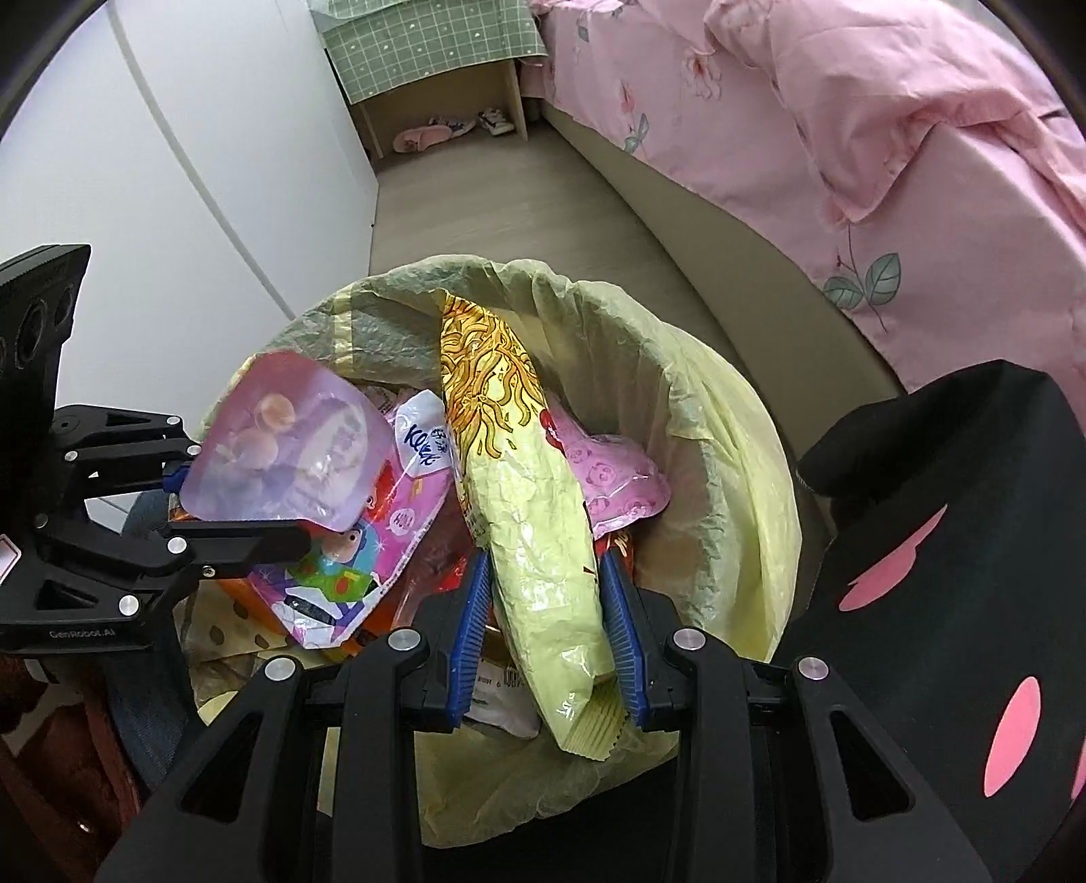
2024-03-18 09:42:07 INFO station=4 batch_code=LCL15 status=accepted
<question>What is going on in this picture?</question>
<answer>A black gripper with blue pads is holding a yellow snack packet over a lined bin full of wrappers, in a bedroom with a pink floral bed.</answer>
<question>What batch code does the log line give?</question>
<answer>LCL15</answer>
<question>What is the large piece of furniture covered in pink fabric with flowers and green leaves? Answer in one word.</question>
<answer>Bed</answer>
<question>What distance is the pouch at (298, 448) from the camera at? [centimetres] A rough figure will do.</question>
<answer>13 centimeters</answer>
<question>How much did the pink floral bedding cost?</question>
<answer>The photo doesn't show what the bedding cost, so I can't tell.</answer>
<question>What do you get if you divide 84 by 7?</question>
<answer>Dividing 84 by 7 gives 12.</answer>
<question>What does the yellow noodle packet at (529, 502) measure across? [centimetres] A rough figure will do.</question>
<answer>3 centimeters</answer>
